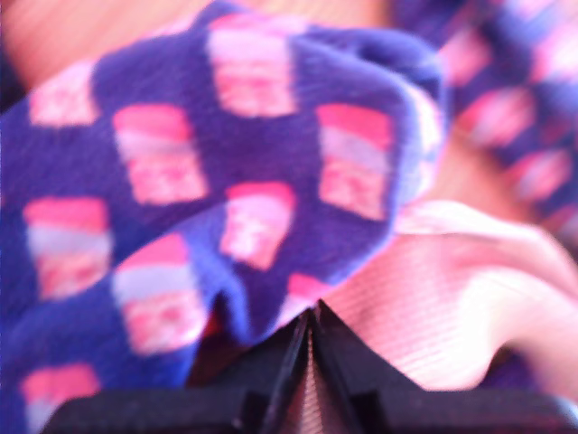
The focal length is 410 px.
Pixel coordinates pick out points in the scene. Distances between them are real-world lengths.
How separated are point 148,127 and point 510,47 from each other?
12.8 centimetres

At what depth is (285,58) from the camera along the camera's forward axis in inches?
3.65

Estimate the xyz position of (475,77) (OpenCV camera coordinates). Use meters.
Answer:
(0.065, -0.052, 0.147)

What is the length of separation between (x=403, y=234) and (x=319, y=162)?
4.8cm

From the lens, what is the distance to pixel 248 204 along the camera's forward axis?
0.303ft

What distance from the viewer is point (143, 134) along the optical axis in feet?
0.312

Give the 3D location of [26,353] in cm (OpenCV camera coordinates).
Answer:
(-5.6, 2.8, 8.6)

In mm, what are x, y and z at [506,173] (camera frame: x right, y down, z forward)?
(80, -18, 155)

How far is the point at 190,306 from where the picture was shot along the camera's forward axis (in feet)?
0.266

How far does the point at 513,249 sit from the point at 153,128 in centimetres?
11.4

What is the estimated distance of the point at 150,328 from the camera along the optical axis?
3.19 inches

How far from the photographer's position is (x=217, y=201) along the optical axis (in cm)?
9.4

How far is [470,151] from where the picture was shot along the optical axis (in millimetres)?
149

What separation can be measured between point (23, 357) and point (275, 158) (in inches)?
2.69

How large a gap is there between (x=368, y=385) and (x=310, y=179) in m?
0.045

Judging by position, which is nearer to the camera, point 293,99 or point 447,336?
point 293,99

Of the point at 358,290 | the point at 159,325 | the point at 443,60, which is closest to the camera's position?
the point at 159,325

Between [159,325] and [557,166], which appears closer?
[159,325]

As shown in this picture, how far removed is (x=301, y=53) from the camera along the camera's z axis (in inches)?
3.66

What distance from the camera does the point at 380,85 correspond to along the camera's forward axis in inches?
3.55

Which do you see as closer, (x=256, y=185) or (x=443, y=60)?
(x=256, y=185)

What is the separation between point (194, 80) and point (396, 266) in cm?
7.7

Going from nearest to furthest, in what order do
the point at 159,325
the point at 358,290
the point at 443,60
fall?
the point at 159,325 → the point at 358,290 → the point at 443,60
